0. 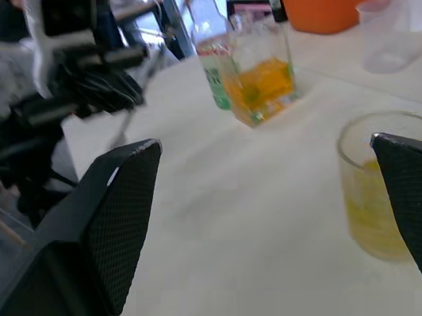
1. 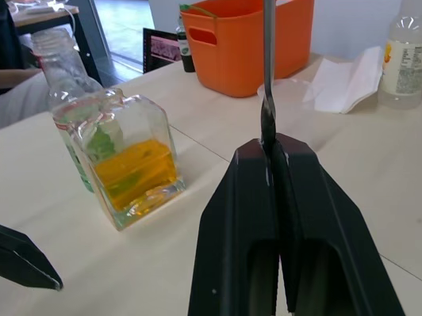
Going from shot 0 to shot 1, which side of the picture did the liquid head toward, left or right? left
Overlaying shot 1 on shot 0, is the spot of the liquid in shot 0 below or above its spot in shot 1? above
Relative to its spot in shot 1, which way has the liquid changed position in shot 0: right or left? right
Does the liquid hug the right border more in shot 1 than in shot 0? no
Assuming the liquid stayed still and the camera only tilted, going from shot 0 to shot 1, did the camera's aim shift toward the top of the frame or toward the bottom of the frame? toward the top of the frame
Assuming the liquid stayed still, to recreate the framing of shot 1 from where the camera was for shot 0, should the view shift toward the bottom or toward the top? toward the top
